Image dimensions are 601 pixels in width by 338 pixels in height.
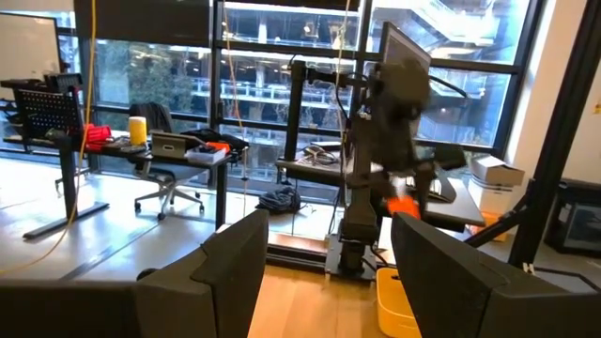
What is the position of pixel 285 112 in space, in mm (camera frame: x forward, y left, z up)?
(3526, 212, 692)

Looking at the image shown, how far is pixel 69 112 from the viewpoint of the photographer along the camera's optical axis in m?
1.967

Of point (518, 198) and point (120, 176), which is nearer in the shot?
point (518, 198)

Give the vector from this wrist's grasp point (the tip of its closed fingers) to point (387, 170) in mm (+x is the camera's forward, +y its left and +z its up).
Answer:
(367, -122, 21)

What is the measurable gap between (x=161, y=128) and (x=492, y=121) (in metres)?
3.568

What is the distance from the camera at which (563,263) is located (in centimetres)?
281.4

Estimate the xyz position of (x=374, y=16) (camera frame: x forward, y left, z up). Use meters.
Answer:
(3.290, -0.773, 1.696)

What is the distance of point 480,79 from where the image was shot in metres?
3.321

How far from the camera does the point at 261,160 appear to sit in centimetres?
365.0

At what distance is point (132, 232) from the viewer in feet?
8.636

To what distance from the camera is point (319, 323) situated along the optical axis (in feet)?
1.950

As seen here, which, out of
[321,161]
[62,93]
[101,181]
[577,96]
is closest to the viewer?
[577,96]

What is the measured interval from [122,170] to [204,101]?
135.7 centimetres

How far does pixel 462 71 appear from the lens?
3.327 m

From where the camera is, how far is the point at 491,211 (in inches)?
126.15

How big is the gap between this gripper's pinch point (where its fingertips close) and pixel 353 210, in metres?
0.618

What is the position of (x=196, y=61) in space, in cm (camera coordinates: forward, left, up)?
(351.3, 124.0, 128.4)

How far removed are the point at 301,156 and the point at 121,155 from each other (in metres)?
1.437

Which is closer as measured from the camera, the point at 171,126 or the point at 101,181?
the point at 171,126

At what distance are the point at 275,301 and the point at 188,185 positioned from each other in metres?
3.237

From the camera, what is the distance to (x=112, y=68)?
3626mm

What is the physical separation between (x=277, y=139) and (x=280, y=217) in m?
0.965

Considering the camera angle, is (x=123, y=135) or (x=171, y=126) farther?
(x=171, y=126)

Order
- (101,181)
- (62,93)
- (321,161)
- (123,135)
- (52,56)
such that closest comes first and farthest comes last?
(321,161) → (62,93) → (123,135) → (52,56) → (101,181)

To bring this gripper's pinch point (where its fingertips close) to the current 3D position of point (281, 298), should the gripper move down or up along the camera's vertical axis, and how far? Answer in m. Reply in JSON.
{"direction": "down", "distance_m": 0.255}

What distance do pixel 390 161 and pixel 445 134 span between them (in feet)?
11.150

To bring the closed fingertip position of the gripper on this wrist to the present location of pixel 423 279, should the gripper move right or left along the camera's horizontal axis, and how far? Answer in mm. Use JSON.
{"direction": "right", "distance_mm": 22}
